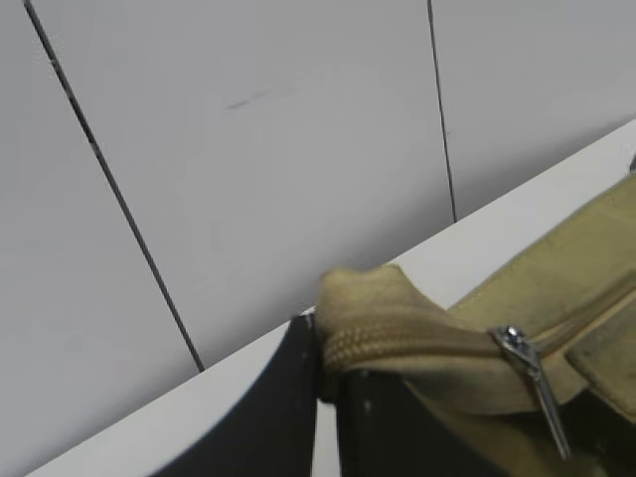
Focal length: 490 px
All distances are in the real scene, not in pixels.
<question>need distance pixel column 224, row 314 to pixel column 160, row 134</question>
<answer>7.6 inches</answer>
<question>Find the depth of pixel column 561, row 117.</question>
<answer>27.2 inches</answer>
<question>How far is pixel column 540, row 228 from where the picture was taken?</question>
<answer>21.6 inches</answer>
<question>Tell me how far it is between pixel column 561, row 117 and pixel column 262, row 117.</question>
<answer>18.0 inches</answer>
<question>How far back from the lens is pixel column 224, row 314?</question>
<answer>19.8 inches</answer>
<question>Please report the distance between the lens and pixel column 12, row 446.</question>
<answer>16.8 inches</answer>
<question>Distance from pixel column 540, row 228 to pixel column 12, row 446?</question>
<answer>22.0 inches</answer>
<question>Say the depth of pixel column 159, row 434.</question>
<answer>16.6 inches</answer>
